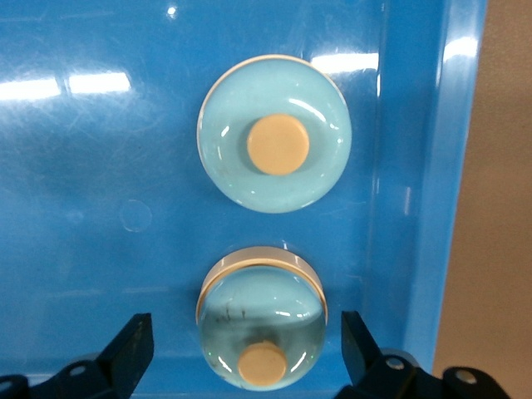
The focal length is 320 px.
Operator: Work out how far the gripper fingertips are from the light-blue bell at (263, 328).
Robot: 3.8 centimetres
